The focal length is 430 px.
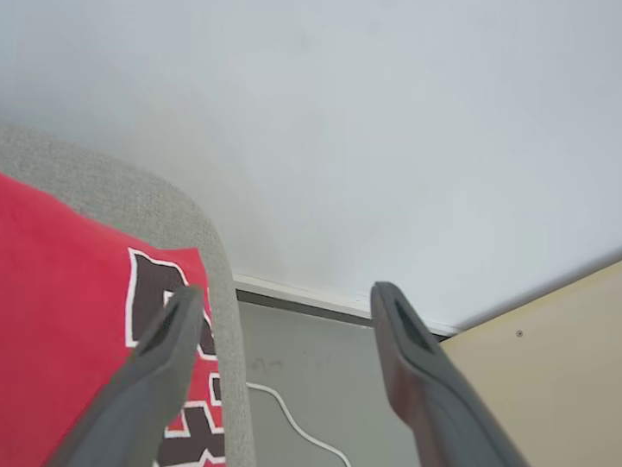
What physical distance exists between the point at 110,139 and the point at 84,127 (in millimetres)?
24

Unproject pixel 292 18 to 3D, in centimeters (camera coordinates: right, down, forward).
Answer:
(-1.5, -16.9, 35.4)

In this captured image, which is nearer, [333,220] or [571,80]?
[571,80]

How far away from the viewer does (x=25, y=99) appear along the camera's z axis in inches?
14.28

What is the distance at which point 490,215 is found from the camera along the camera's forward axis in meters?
0.556

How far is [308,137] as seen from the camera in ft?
1.438

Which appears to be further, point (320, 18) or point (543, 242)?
point (543, 242)

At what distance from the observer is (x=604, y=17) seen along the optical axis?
383 millimetres

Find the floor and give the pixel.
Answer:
(301,356)

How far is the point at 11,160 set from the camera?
255mm

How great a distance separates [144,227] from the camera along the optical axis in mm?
294

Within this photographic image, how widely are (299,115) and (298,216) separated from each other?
13.5 cm

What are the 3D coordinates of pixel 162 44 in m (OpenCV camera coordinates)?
(-0.118, -0.150, 0.351)

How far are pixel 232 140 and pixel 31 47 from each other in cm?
17.5

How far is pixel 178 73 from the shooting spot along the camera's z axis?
371mm

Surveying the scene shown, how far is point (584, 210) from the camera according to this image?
1.885ft

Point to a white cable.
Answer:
(336,451)

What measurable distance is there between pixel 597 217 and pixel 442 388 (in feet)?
2.091

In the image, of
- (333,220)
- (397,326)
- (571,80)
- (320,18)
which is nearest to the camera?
(397,326)
